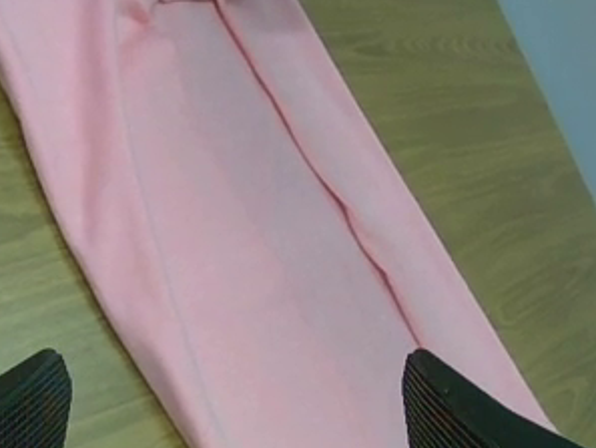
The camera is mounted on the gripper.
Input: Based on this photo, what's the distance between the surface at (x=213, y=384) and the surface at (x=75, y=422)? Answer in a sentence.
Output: The distance from the surface at (x=213, y=384) to the surface at (x=75, y=422) is 7.2 cm.
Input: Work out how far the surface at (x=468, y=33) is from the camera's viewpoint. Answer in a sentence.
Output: From where the picture was taken, the surface at (x=468, y=33) is about 71.7 cm away.
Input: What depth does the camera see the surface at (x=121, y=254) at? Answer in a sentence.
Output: Along the camera's viewing axis, the surface at (x=121, y=254) is 34.3 cm out.
